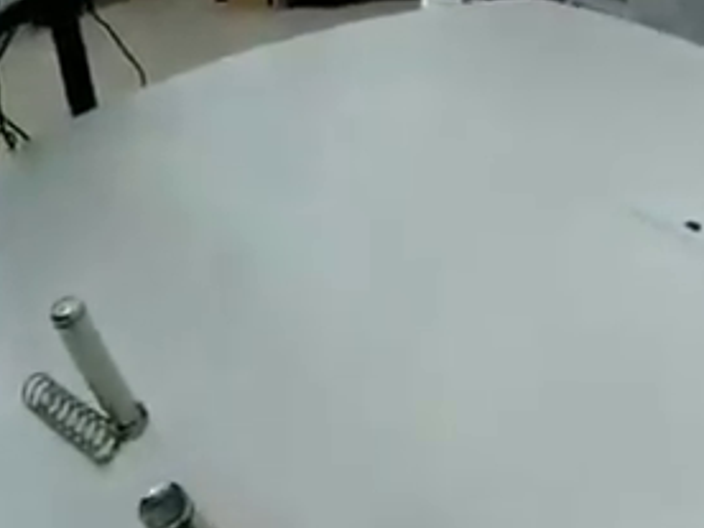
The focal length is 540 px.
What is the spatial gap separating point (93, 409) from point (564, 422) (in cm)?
17.3

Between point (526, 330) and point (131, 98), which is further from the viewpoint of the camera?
point (131, 98)

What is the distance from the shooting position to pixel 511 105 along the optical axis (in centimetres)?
40.3

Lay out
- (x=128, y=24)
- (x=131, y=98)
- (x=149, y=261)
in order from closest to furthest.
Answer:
(x=149, y=261)
(x=131, y=98)
(x=128, y=24)

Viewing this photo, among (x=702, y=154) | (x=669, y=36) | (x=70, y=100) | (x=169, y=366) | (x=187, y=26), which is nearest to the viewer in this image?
(x=169, y=366)

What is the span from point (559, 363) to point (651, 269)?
0.087 metres

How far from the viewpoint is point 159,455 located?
0.172 metres

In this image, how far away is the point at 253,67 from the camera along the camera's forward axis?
51.7 cm

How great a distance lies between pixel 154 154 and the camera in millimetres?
368

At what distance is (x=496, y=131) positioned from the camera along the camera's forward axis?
36.1 cm

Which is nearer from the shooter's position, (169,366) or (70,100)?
(169,366)

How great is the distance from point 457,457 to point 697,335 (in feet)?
0.408

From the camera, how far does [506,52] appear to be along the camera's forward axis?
534mm

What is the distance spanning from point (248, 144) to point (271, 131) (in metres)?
0.022

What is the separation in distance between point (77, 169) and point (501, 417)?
0.348 meters

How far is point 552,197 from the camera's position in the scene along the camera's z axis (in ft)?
0.950

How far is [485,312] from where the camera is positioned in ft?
0.712

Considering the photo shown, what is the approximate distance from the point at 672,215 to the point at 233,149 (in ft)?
0.924

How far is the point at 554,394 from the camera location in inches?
7.11

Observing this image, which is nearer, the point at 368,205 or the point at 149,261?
the point at 149,261

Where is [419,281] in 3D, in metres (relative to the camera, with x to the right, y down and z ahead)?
(0.030, 0.008, 0.236)

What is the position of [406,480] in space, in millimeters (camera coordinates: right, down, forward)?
(16, 67, 159)

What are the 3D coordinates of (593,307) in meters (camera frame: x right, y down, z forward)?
(0.103, 0.017, 0.216)
